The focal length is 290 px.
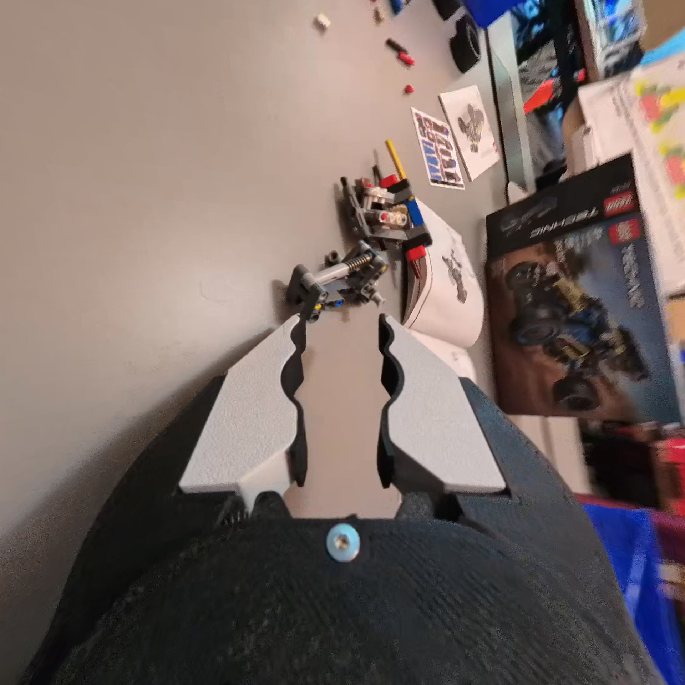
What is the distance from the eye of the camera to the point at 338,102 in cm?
22.2

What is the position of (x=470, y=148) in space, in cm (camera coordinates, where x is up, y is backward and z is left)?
(25.6, -37.8, -16.8)

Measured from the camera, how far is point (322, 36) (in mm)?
219

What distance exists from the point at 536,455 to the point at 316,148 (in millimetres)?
220

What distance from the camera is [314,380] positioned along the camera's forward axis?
0.18 meters

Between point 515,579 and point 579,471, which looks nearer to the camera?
point 515,579

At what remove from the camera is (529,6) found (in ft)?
12.19

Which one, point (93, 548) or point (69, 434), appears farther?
point (69, 434)

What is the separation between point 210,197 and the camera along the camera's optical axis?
14.9 centimetres

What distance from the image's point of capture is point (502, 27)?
565 millimetres

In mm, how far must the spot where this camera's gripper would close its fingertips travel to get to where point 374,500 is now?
131

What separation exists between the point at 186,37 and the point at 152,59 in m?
0.03

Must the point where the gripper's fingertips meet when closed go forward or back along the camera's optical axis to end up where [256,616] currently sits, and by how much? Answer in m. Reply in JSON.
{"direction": "back", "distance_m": 0.111}

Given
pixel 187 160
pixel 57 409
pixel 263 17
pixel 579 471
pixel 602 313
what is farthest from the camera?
pixel 579 471

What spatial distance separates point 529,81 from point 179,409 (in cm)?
308.7

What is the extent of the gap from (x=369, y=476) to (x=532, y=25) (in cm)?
543.3

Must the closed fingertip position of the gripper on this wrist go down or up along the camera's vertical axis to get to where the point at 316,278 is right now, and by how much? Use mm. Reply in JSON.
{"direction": "up", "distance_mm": 20}

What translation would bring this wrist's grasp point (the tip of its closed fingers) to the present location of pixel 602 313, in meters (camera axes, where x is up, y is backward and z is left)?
(0.013, -0.120, -0.246)

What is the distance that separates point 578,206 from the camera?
0.30 m

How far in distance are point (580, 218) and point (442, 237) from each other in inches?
5.82

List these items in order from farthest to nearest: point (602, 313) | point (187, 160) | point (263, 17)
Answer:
1. point (602, 313)
2. point (263, 17)
3. point (187, 160)

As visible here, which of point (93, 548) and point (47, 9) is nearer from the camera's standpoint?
point (93, 548)

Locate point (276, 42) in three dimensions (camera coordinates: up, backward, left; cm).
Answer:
(19.6, -18.8, 4.3)

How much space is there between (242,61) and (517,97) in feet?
2.14

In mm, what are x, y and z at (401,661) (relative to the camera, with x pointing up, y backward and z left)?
(-42, -38, -8)

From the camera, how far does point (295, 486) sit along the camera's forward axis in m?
0.16

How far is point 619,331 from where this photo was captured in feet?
0.86
